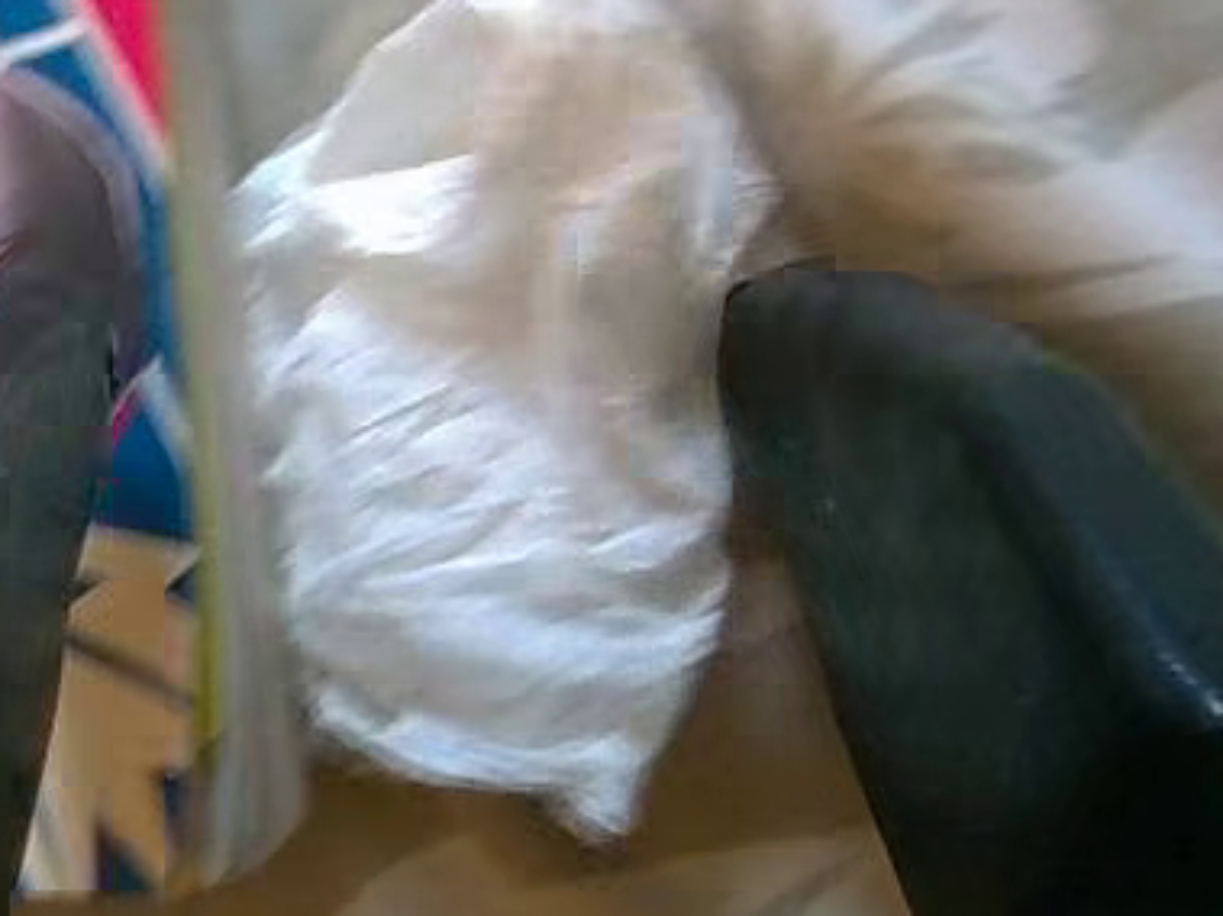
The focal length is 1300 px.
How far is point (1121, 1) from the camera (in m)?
0.10
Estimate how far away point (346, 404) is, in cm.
10.4
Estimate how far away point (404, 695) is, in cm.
10.1
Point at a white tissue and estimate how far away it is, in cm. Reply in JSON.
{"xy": [492, 256], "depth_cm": 10.1}
